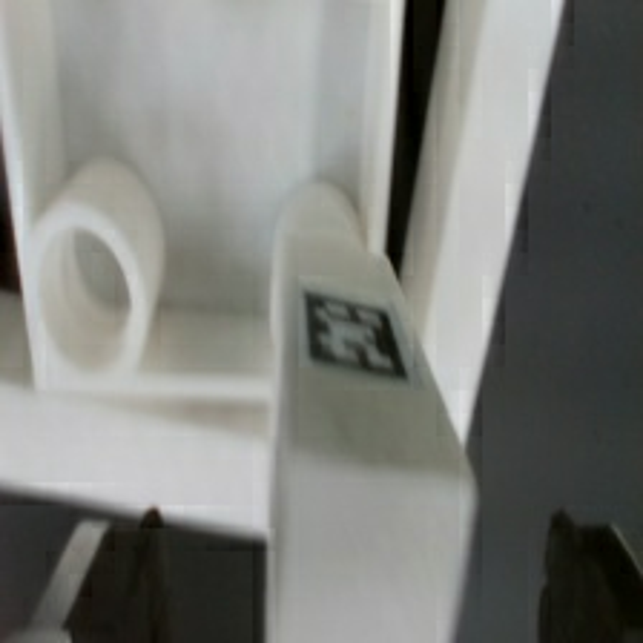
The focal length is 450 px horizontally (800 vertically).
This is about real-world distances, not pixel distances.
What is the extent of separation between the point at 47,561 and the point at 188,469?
0.266ft

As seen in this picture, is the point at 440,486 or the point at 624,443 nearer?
the point at 440,486

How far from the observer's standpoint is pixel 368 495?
71 mm

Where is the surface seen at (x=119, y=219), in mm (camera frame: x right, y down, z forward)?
(-59, -16, 130)

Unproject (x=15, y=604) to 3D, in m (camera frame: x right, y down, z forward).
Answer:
(-0.127, 0.066, 0.184)

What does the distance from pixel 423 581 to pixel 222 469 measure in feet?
0.282

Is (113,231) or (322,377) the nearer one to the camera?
(322,377)

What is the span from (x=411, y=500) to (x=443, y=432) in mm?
14

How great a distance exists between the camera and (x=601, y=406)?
0.189 m

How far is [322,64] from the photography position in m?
0.143

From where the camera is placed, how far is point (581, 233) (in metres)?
0.169

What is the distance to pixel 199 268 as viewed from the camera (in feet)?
0.508

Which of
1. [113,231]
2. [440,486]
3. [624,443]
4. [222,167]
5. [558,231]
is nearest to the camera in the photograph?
[440,486]

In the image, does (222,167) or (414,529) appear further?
(222,167)

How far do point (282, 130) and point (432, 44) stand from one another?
0.167 ft

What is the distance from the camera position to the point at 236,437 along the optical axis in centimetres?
14.5

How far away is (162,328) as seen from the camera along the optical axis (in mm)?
154

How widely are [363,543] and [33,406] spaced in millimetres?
112

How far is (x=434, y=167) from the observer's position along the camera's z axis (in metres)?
0.143

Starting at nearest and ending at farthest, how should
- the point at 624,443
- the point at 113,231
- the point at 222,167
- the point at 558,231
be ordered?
the point at 113,231 → the point at 222,167 → the point at 558,231 → the point at 624,443

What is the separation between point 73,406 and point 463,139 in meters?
0.121

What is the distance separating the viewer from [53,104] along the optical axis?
0.131 m

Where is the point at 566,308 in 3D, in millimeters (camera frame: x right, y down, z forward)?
(93, -2, 176)
